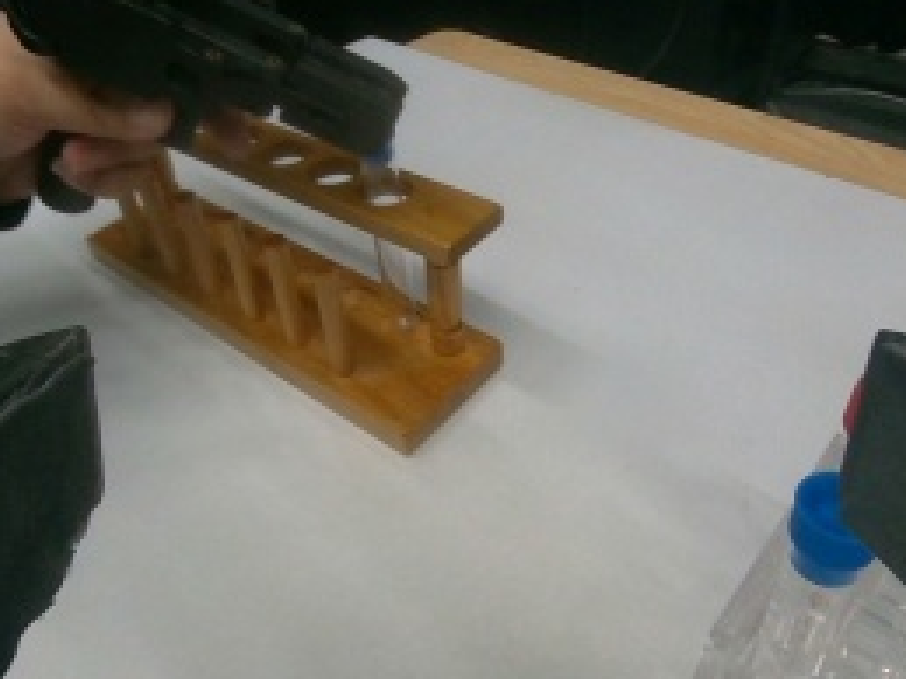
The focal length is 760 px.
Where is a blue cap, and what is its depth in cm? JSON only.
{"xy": [830, 554], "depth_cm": 14.5}
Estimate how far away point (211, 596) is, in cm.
27.0
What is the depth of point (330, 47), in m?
0.28
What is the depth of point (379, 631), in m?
0.26
